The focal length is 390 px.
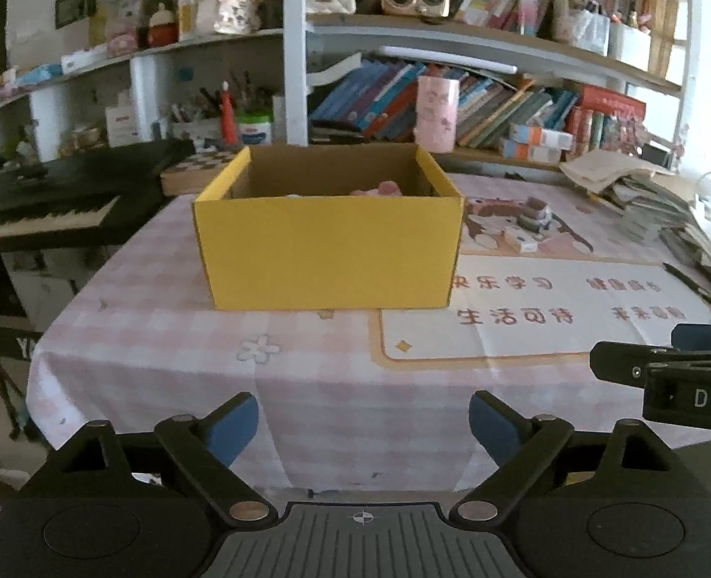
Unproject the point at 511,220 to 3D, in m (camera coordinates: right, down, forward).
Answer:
(0.249, -0.111, 0.584)

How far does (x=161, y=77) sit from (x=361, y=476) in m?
1.032

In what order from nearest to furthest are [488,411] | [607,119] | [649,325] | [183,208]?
[488,411]
[649,325]
[183,208]
[607,119]

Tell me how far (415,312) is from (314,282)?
0.102 m

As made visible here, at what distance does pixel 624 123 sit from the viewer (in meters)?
0.717

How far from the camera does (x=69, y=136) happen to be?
0.861 m

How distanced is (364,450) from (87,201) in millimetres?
693

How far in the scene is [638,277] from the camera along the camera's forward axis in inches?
17.85

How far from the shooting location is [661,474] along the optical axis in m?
0.055

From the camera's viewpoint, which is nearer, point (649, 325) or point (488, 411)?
point (488, 411)

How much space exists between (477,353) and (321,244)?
16.7cm

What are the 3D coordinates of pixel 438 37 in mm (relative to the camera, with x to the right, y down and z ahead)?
(178, -553, 711)

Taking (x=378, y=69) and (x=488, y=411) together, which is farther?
(x=378, y=69)

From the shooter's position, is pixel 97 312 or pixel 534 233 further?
pixel 534 233

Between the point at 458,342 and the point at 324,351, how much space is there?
120mm

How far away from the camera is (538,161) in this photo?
786 mm

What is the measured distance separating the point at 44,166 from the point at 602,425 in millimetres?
1288

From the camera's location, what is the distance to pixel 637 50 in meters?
0.576

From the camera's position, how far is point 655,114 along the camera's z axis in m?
0.861

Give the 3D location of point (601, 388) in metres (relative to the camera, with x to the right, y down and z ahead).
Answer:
(0.228, 0.091, 0.301)

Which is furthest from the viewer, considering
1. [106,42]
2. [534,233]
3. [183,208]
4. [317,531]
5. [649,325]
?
[106,42]

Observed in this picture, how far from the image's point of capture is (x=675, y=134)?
669mm

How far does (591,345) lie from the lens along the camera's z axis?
1.097 ft
